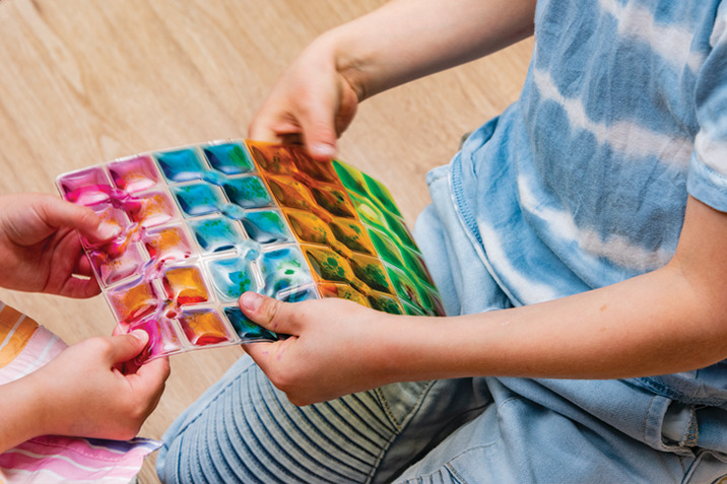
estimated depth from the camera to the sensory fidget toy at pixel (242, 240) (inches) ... 26.5
